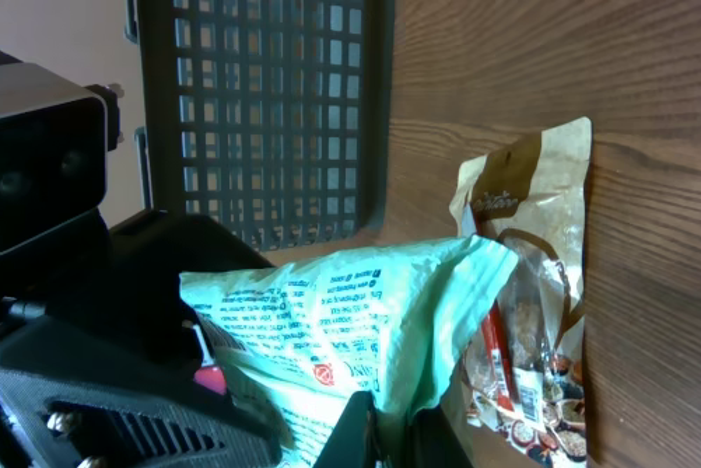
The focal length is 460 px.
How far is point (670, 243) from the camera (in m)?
0.231
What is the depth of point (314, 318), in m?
0.097
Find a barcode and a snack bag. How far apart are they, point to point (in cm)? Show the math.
Barcode: pixel (528, 394), depth ≈ 29.7 cm
Snack bag: pixel (515, 205), depth ≈ 30.9 cm
Difference in the image plane ≈ 12.5 cm
Depth difference = 30.9 - 29.7 = 1.2 cm
Straight-line distance = sqrt(difference in the image plane^2 + depth difference^2) = sqrt(12.5^2 + 1.2^2) = 12.6 cm
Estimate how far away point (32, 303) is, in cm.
13.9
